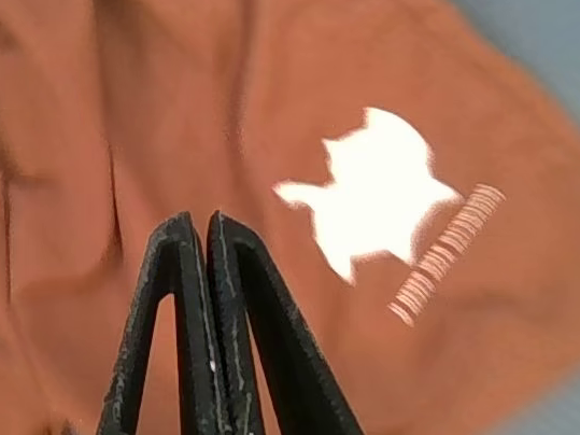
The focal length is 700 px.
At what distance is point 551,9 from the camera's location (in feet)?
0.982

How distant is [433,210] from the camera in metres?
0.294

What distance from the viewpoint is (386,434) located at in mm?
308

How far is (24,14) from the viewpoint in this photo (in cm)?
26.1

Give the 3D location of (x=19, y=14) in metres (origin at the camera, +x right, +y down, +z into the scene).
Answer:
(-0.106, -0.080, 0.260)

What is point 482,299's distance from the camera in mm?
301

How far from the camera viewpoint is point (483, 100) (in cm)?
28.1

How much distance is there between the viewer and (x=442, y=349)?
0.996ft

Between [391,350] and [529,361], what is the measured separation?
0.055 m

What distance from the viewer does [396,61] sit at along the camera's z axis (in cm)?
27.6

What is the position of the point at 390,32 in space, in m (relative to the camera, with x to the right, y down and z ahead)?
(0.035, -0.069, 0.274)

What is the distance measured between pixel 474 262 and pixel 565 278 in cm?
3.4

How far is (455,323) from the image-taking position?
0.302 meters

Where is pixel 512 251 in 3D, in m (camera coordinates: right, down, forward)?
(0.085, 0.014, 0.297)

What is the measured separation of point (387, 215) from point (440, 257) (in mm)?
27
